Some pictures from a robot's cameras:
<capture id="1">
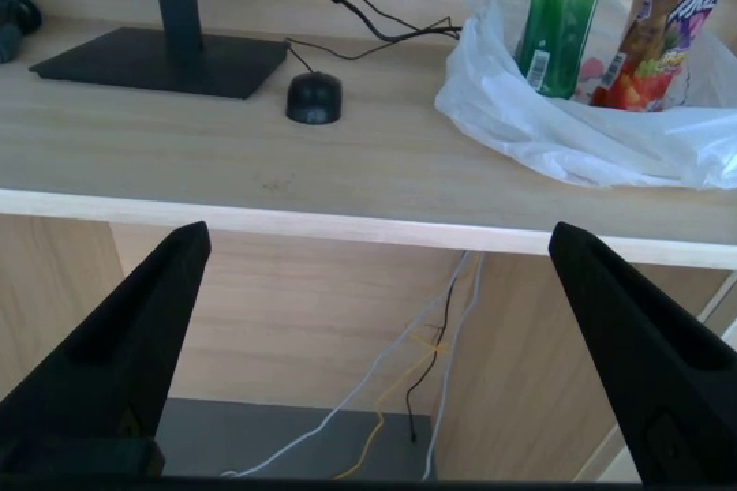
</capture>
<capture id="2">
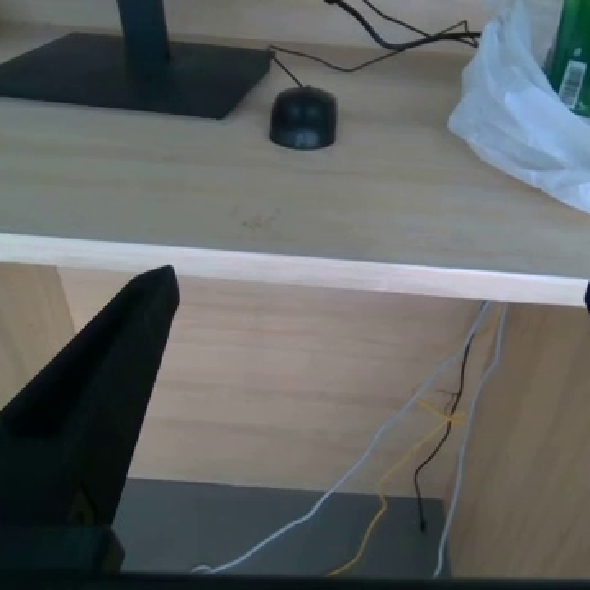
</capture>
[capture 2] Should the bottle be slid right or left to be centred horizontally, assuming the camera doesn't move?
Left
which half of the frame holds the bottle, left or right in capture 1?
Right
